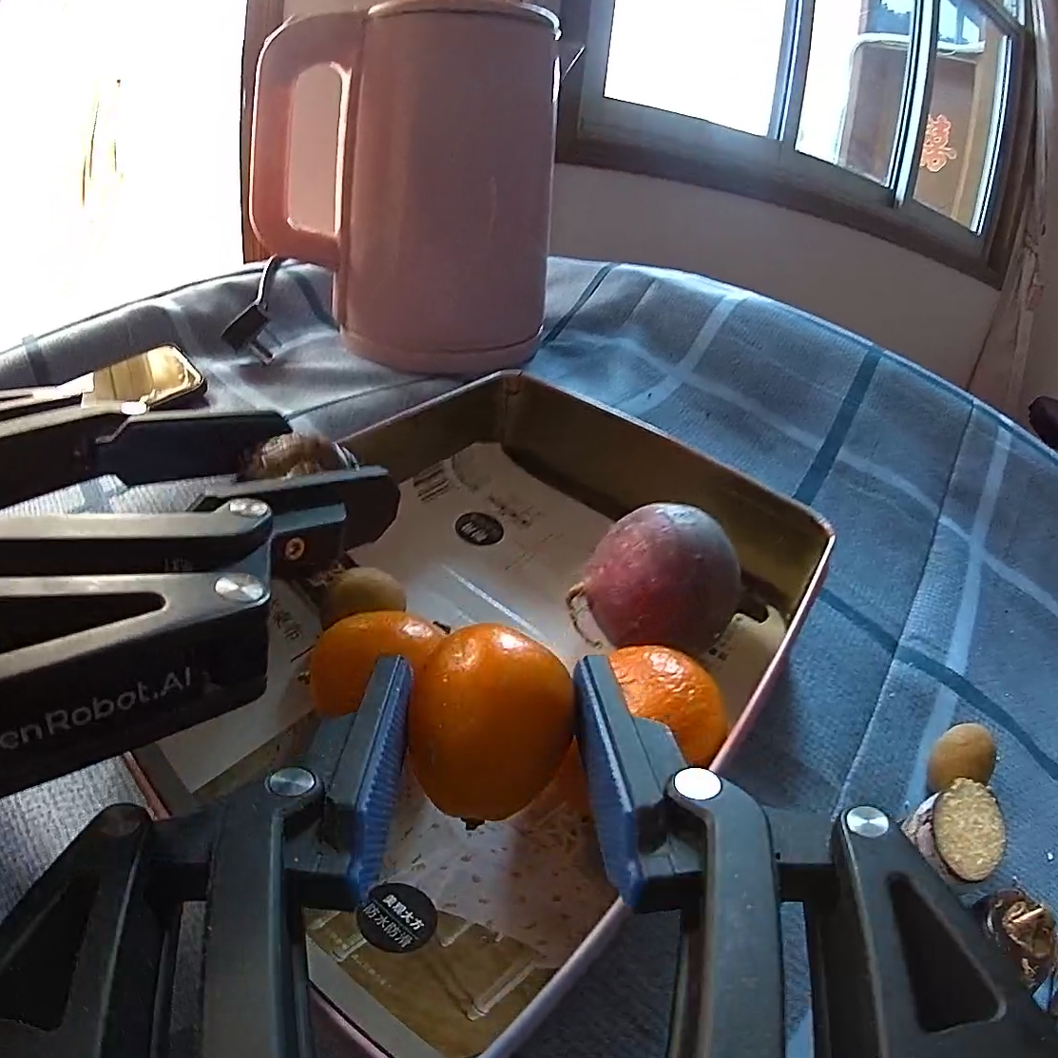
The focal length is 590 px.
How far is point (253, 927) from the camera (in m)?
0.050
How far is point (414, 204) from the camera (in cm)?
29.6
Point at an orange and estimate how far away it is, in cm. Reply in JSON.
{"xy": [493, 703], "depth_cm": 10.3}
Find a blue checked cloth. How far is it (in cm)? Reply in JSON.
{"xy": [985, 587], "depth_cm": 21.2}
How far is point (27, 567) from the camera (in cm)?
6.8
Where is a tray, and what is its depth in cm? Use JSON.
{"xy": [457, 451], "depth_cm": 24.7}
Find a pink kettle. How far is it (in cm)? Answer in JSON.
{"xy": [435, 253], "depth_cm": 31.1}
